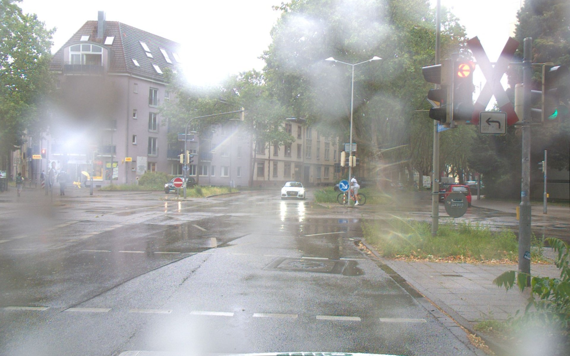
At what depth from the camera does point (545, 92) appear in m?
6.86

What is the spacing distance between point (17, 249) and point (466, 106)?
8.50 metres

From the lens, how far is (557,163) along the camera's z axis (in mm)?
6802

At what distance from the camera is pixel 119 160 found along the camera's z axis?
173 feet

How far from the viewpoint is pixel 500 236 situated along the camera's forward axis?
32.8 feet

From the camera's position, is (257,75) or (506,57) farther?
(257,75)

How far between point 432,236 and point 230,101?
46.1m

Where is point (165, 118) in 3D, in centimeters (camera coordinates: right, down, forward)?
(-1495, -647, 5765)

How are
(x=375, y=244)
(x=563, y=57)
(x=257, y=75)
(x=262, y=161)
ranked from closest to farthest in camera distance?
(x=563, y=57)
(x=375, y=244)
(x=257, y=75)
(x=262, y=161)

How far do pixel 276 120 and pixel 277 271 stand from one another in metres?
57.6

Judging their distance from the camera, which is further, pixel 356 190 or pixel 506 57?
pixel 356 190

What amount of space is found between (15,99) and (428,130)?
116 ft

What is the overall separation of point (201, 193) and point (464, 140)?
2947 centimetres

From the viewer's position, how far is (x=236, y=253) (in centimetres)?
933

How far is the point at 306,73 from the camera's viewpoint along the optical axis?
3389 centimetres

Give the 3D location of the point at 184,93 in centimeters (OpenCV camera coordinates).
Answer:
(-1160, -854, 5276)

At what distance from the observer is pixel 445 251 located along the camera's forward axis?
940cm

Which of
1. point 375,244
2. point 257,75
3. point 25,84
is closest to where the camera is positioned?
point 375,244

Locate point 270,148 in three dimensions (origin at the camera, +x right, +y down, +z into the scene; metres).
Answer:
(-3.19, -4.06, 77.46)

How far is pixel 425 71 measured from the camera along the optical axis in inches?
286

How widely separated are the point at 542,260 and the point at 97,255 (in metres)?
31.4

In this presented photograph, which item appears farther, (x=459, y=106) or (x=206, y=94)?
(x=206, y=94)

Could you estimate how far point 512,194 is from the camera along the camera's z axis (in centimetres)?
4313
